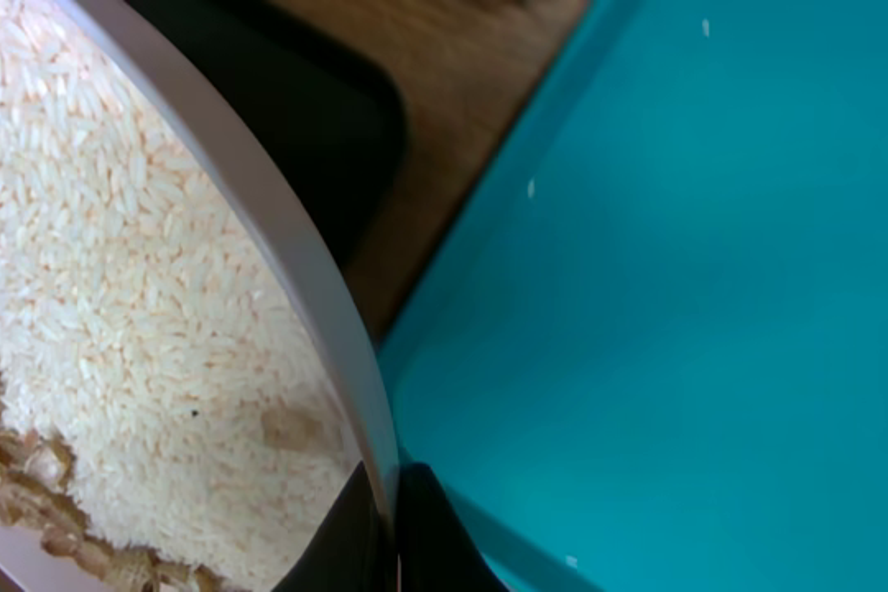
Say the depth of the large teal tray near (650, 352).
About 21.0 centimeters
Measure the sideways offset of the large teal tray near (650, 352) from the jaws.
10.2 centimeters right
